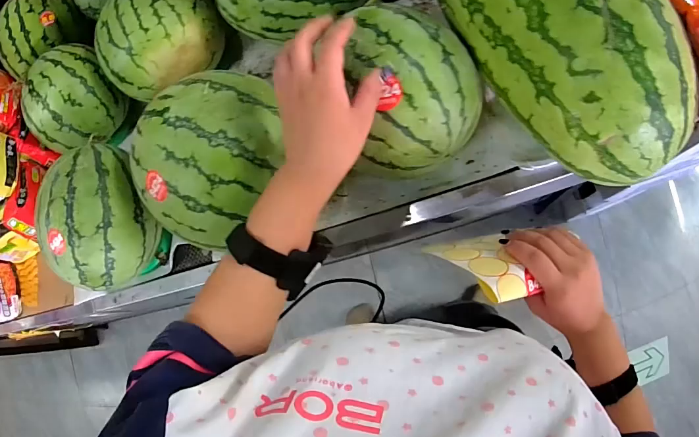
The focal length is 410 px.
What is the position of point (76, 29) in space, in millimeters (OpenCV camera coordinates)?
(-489, -361, 563)

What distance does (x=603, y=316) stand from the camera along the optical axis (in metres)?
0.327

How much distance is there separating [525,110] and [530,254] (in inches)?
5.26

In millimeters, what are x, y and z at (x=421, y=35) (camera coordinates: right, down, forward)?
(73, -171, 351)

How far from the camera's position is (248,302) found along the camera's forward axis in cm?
31.3

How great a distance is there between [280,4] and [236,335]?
0.374 meters

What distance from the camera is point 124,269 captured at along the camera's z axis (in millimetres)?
472

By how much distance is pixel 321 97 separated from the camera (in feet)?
0.997

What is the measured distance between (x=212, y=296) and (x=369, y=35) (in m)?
0.272

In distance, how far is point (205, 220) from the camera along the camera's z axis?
391mm

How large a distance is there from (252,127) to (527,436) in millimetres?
346

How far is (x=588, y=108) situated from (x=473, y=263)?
6.58 inches

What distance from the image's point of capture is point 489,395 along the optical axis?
0.722ft

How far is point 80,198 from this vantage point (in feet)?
1.365

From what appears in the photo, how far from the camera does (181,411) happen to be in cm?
18.8

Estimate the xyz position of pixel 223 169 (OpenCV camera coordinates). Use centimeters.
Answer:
(-11.9, -4.8, 37.4)

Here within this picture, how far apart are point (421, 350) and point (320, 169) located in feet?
0.512

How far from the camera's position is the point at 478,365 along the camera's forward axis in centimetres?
25.0
